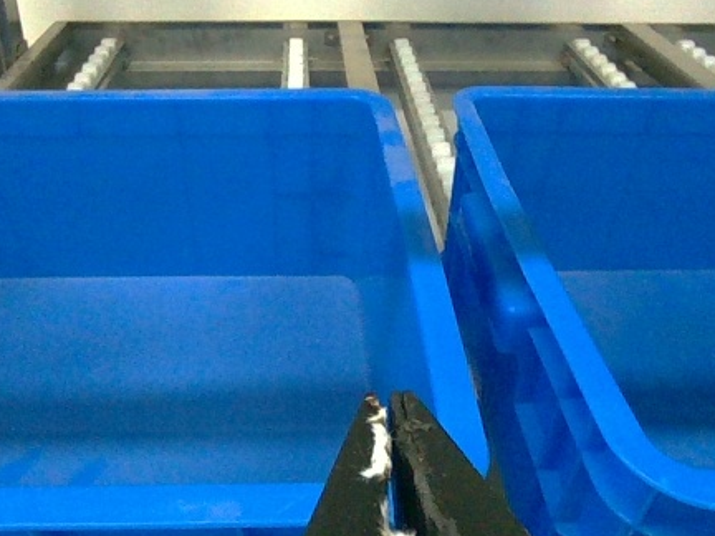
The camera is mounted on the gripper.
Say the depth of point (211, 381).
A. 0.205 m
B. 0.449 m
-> B
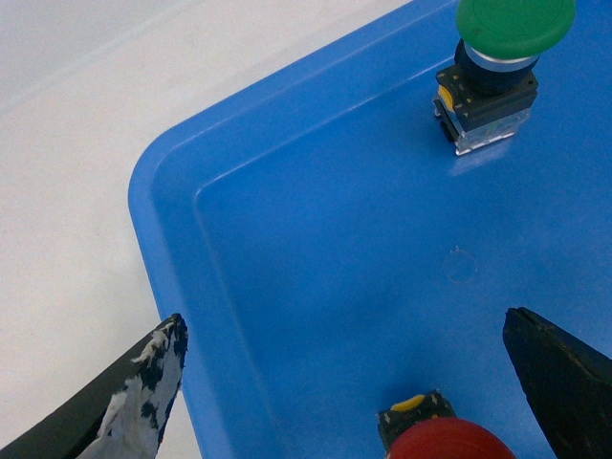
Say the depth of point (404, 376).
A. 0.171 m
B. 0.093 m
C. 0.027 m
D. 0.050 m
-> A
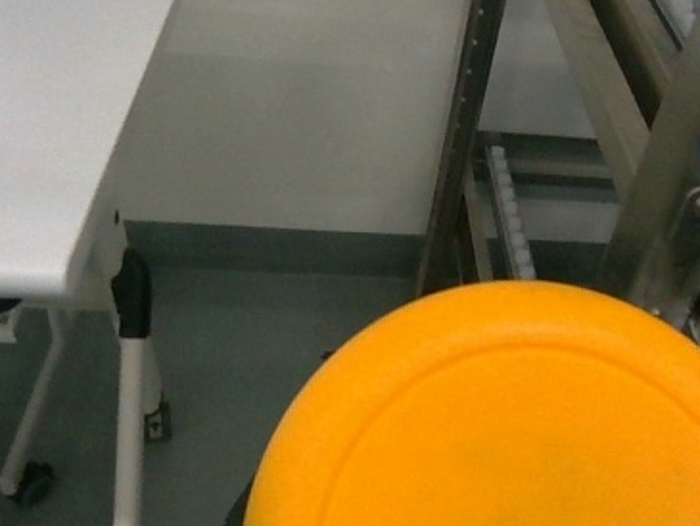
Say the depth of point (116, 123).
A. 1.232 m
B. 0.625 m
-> B
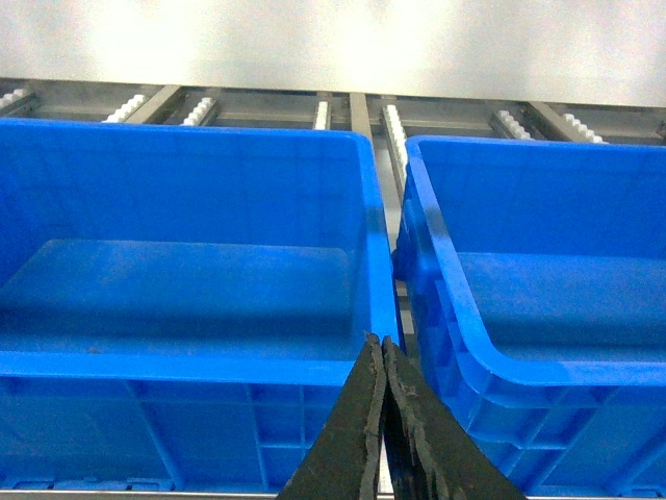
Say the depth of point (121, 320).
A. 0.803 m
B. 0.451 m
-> B
